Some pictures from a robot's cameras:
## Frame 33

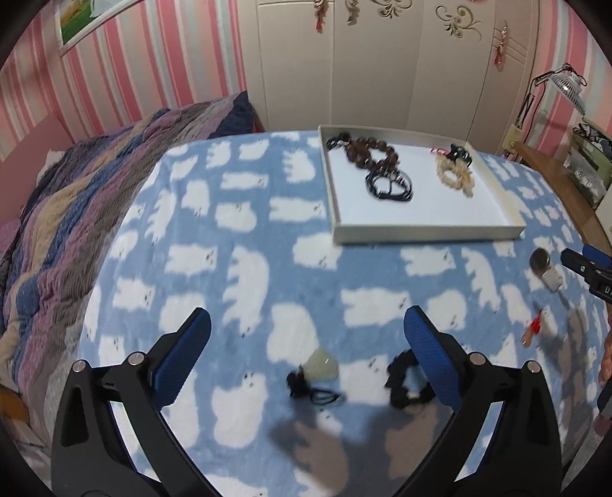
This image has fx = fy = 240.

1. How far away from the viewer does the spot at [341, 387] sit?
18.8 cm
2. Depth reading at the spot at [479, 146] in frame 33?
106.4 cm
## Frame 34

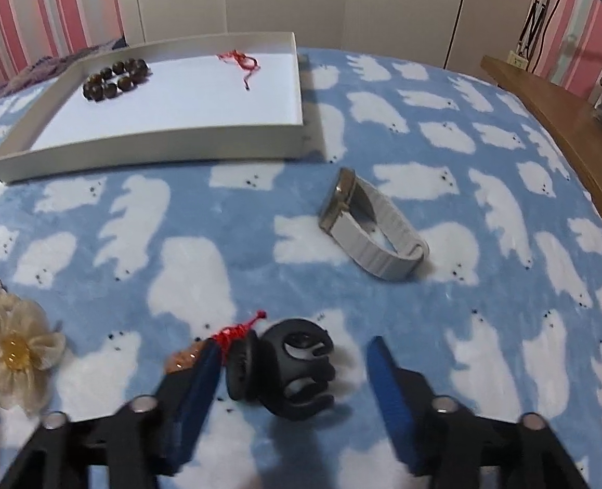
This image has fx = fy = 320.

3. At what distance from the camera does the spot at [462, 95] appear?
35.8 cm
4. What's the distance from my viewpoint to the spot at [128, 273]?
18.6 cm
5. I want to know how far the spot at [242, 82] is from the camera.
33.2 cm
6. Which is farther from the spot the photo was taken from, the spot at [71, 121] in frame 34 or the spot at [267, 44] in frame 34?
the spot at [267, 44] in frame 34
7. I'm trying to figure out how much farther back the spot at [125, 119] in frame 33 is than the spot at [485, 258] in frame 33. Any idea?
113.2 cm
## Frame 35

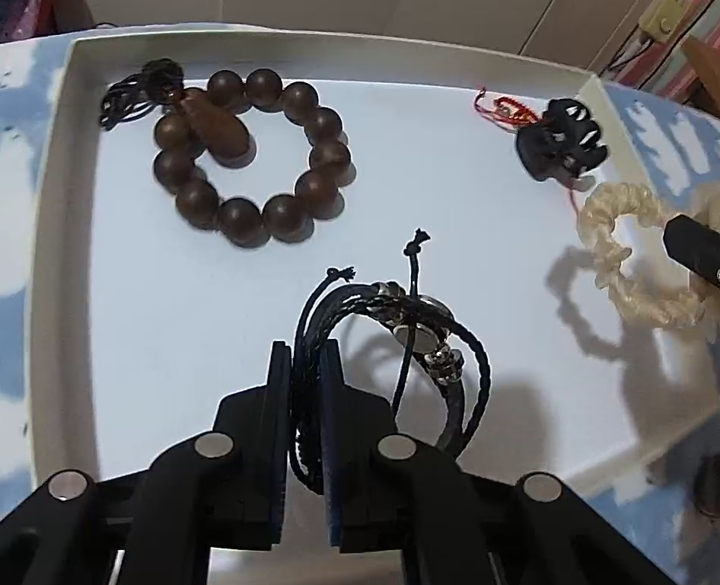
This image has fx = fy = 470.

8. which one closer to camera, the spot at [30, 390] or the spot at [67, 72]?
the spot at [30, 390]
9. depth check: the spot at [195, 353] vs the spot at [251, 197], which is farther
the spot at [251, 197]
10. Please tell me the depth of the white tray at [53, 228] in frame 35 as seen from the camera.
15.7 cm
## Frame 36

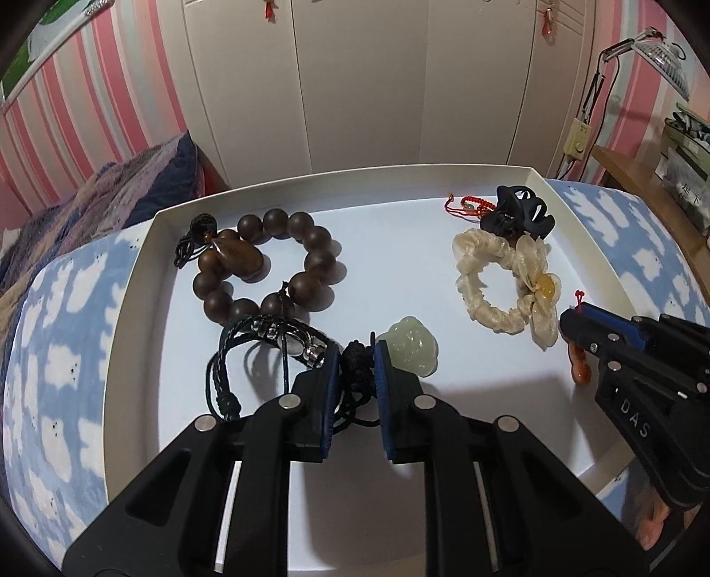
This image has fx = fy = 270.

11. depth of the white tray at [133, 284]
13.6 cm
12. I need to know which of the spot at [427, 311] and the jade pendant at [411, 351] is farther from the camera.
the spot at [427, 311]
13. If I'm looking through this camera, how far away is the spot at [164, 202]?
60.9 cm
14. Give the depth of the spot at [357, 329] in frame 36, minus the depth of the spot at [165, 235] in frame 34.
-5.4 cm
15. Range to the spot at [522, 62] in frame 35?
25.9 cm
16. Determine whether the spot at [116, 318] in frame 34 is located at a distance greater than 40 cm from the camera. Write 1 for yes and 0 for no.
0
